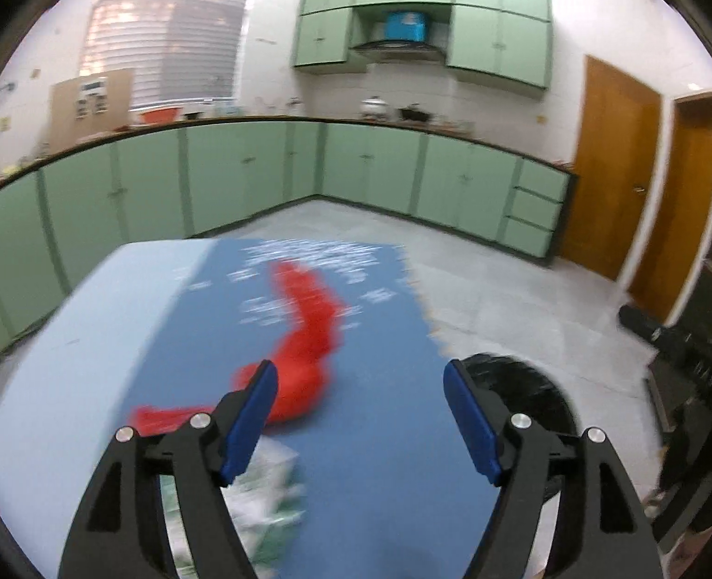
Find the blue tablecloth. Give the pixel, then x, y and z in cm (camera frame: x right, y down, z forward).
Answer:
(383, 445), at (2.0, 11.9, 19.4)

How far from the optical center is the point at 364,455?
18.5 centimetres

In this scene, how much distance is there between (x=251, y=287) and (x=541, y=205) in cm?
208.0

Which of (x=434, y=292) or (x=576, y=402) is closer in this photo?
(x=576, y=402)

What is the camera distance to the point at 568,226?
2043mm

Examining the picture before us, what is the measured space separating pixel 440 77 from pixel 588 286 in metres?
2.249

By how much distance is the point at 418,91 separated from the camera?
7.153 ft

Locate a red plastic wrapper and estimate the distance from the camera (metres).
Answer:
(309, 343), 0.198 metres

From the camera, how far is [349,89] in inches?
97.18

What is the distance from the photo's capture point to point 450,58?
157.0cm

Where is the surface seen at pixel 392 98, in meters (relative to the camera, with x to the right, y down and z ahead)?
(0.344, -1.881, 2.330)

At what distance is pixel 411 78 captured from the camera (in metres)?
2.144

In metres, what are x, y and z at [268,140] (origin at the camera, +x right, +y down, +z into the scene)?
(-0.642, -1.085, 1.797)

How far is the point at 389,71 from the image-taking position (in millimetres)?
2200

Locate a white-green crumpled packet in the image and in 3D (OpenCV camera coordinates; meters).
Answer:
(263,500), at (-0.056, 0.124, 0.127)

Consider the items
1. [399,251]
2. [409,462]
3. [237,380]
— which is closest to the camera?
[409,462]

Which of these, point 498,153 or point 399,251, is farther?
point 498,153

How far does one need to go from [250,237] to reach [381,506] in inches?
72.69

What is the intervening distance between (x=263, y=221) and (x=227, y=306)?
1905mm

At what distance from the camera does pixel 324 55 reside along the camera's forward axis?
200.7 cm
